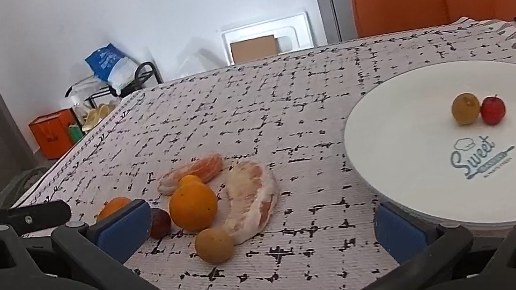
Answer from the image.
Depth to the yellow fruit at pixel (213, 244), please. about 0.224 m
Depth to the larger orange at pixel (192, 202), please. about 0.256 m
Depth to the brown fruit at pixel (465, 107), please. about 0.256 m
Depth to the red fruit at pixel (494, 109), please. about 0.245 m
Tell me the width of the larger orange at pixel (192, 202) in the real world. about 0.037 m
